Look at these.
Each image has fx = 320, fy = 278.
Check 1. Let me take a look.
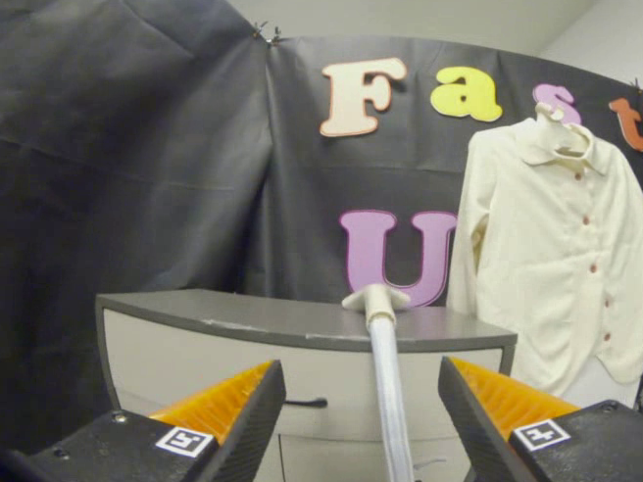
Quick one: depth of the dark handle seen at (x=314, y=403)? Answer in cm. I'd estimate 30.9cm.
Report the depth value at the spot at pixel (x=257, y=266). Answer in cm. 77.9cm.
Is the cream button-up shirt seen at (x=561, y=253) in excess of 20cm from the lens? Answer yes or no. yes
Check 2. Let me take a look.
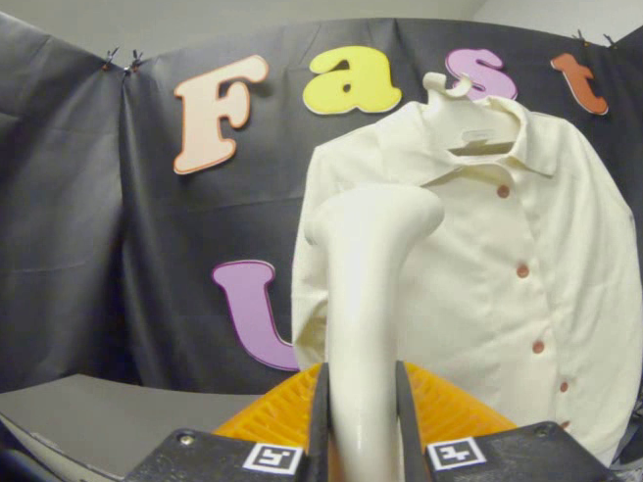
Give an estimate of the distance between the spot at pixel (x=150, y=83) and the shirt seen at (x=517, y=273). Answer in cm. Just about 98.9cm.
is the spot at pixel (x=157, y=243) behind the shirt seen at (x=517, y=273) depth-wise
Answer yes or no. yes
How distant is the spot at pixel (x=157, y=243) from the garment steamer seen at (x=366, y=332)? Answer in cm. Looks like 67.0cm.
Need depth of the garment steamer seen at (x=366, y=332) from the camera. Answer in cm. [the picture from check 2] 13.3cm from the camera.
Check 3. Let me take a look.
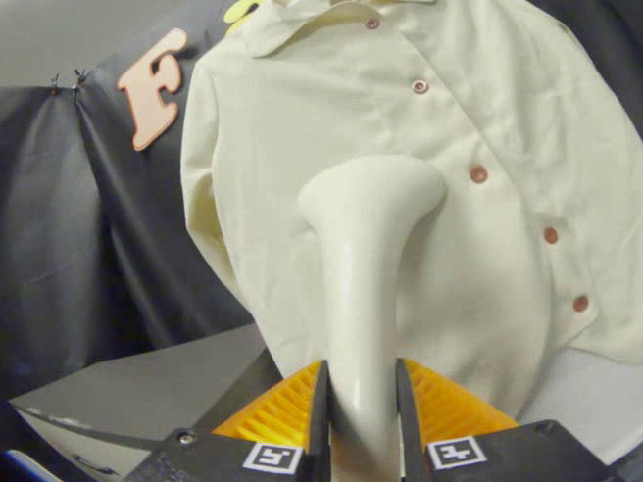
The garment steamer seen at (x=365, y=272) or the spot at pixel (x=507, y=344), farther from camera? That's the spot at pixel (x=507, y=344).
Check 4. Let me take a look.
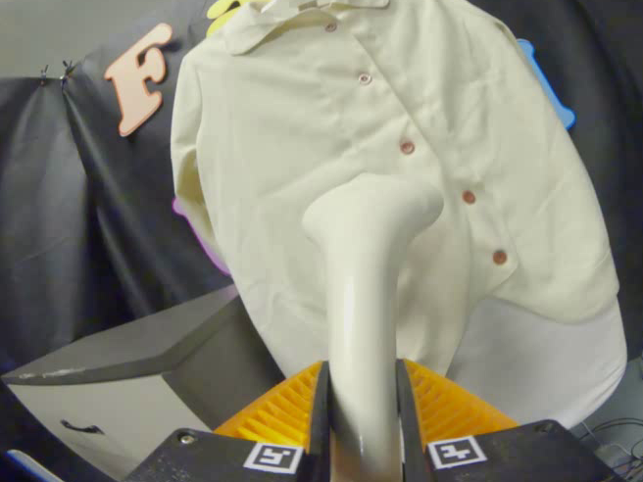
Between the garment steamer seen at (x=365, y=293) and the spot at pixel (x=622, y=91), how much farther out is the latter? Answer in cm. Depth difference is 31.7cm.
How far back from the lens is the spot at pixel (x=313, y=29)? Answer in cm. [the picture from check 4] Looks like 30.4cm.
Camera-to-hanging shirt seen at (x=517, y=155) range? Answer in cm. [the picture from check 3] Around 21.5cm.
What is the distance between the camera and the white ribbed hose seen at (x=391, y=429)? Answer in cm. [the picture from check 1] Approximately 20.9cm.
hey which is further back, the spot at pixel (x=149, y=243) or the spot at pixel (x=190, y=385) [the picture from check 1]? The farther one is the spot at pixel (x=149, y=243).
